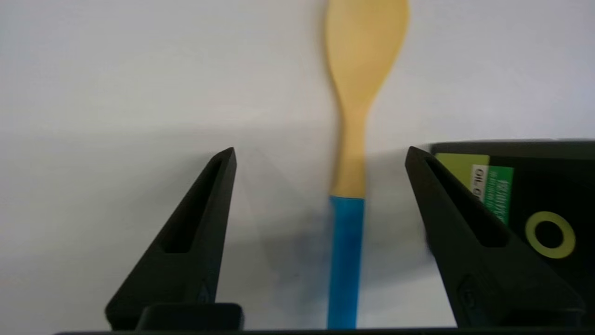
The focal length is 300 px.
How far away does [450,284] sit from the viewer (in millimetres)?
89

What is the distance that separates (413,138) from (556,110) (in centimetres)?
11.1

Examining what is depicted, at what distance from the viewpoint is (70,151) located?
120 millimetres

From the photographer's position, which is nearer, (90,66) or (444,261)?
(444,261)

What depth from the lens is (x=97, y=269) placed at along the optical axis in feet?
0.413

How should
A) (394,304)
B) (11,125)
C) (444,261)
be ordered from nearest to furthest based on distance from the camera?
1. (444,261)
2. (11,125)
3. (394,304)

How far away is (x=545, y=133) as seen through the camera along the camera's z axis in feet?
0.629

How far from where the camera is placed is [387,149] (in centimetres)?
16.0

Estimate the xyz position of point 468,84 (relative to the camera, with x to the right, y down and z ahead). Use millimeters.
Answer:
(96, -50, 172)

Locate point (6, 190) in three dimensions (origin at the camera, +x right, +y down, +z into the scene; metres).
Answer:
(-0.115, 0.008, 0.115)

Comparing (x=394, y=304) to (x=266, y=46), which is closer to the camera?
(x=266, y=46)

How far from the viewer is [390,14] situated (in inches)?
5.76

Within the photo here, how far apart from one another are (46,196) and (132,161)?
1.35 inches

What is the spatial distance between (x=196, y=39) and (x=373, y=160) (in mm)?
102

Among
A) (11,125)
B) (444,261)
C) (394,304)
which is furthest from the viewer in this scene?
(394,304)

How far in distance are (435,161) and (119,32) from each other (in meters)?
0.136

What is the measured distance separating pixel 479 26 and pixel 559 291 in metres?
0.160

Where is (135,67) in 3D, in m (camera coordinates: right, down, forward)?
(-0.070, -0.043, 0.125)

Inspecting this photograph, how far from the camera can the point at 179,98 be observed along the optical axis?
0.130 m

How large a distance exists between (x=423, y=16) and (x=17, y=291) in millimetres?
226

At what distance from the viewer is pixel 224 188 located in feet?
0.338

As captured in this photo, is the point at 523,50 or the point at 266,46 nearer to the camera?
the point at 266,46

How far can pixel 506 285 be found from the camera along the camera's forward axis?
6.6 cm
